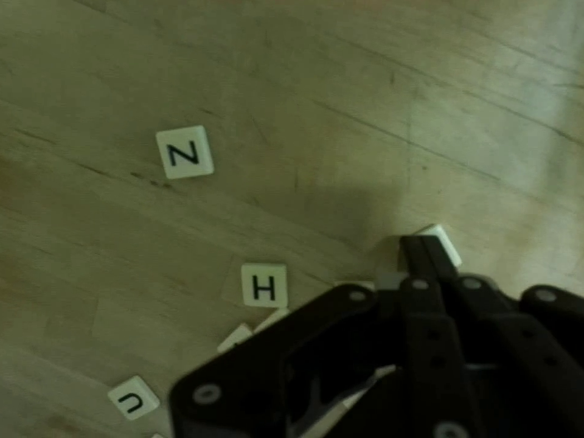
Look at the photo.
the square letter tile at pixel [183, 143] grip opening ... 2.0 cm
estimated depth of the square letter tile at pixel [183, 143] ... 17.1 cm
